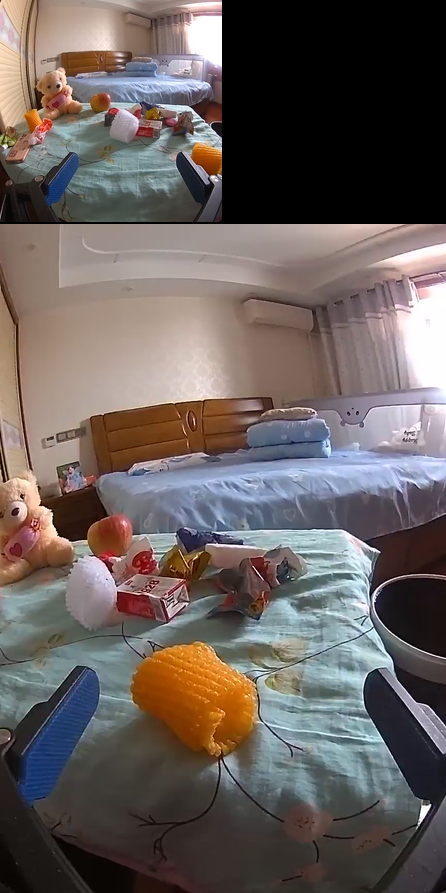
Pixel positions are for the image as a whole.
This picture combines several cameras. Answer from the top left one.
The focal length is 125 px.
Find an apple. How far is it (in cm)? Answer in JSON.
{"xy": [100, 102], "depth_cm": 52.0}
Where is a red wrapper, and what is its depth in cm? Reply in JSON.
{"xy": [43, 127], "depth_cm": 33.9}
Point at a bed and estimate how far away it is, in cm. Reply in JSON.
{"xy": [142, 88], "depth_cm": 83.9}
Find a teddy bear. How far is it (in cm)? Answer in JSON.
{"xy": [58, 94], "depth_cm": 46.5}
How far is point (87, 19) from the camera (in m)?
2.112
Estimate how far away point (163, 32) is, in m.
2.726
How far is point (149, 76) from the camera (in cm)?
196.1
